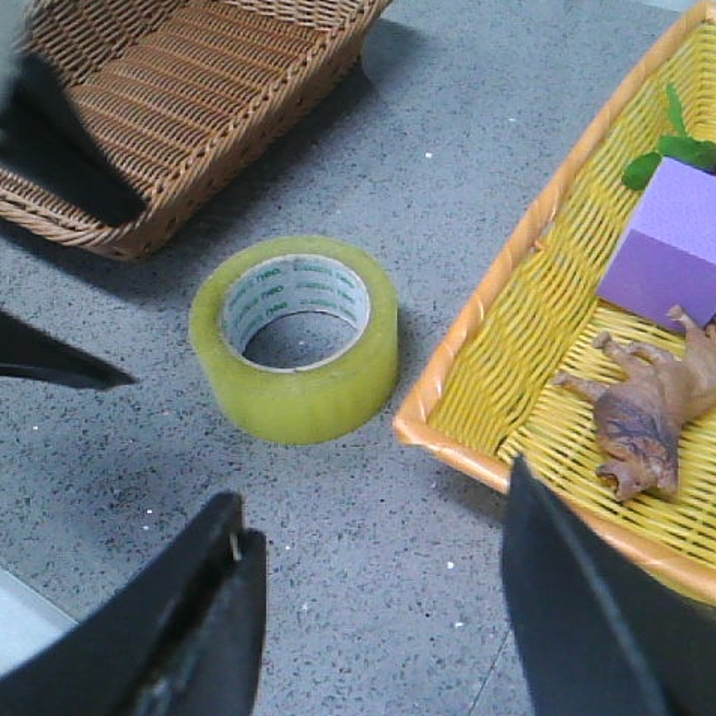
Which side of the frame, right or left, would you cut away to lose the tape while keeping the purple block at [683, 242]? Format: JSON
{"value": "left"}

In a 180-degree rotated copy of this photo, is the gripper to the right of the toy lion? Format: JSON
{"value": "yes"}

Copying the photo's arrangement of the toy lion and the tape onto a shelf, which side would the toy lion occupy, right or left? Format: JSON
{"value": "right"}

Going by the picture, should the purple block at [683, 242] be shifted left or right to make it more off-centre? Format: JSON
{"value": "right"}

